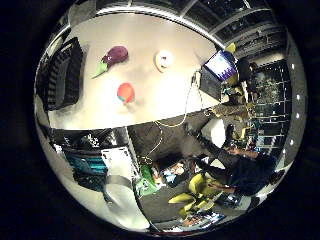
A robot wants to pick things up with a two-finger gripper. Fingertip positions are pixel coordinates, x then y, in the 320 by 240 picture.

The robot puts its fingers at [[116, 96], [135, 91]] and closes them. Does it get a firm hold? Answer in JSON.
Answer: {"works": true}

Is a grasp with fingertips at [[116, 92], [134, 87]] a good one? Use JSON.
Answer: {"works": true}

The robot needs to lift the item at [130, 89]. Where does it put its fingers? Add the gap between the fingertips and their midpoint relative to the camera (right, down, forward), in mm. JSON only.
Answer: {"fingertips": [[116, 95], [134, 89]], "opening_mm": 90, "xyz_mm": [-205, -39, 318]}

